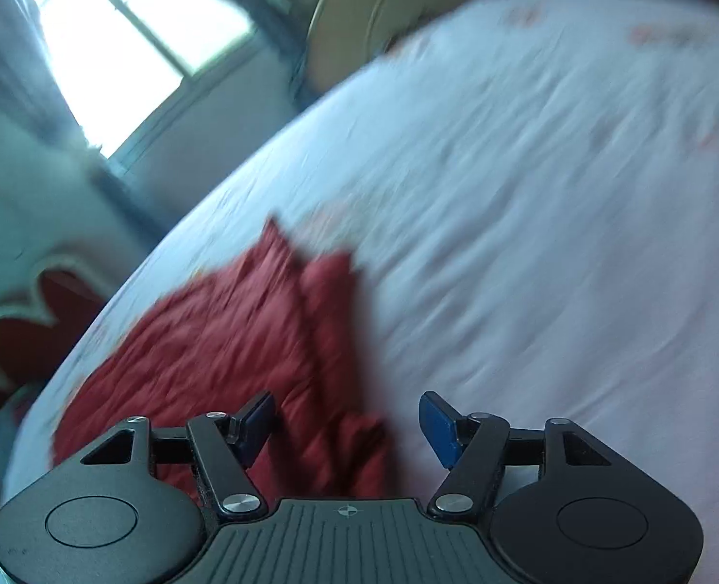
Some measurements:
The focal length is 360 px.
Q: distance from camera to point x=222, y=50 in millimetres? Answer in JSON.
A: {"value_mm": 1107}
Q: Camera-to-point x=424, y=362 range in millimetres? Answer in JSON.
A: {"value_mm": 194}
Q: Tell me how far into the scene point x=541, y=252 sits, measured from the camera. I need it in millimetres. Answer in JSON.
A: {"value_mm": 196}
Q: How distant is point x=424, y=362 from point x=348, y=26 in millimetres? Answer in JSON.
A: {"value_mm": 1414}
